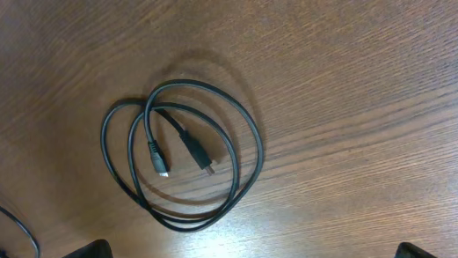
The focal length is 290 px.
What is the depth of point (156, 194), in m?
0.349
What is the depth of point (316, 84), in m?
0.230
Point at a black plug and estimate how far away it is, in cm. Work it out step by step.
Pixel: (197, 151)
Edge pixels: (184, 131), (212, 174)
Apparent span = √((212 - 184)² + (174 - 131)²) = 51 px
Physical span ≈ 5.4 cm
Distance = focal length · physical span / apparent span = 290 · 5.4 / 51 = 30.7 cm
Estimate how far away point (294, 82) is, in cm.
23.5
